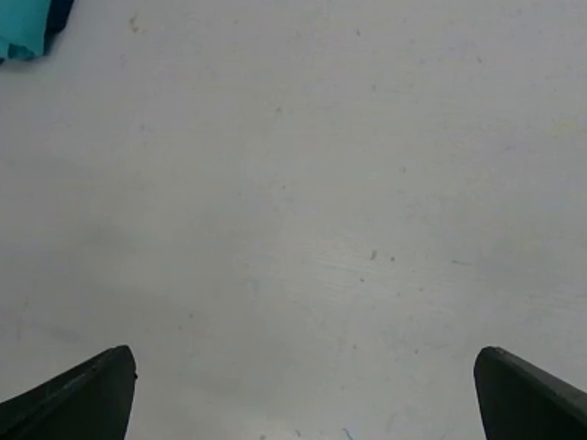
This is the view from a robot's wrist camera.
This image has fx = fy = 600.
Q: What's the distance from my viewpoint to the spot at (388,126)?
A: 456 millimetres.
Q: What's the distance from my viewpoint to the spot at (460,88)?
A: 433 millimetres.
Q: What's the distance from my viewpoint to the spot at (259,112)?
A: 526 millimetres.
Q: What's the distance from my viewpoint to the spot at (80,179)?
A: 631 millimetres.
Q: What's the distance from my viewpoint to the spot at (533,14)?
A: 420 millimetres.
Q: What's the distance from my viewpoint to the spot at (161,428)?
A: 489 millimetres.
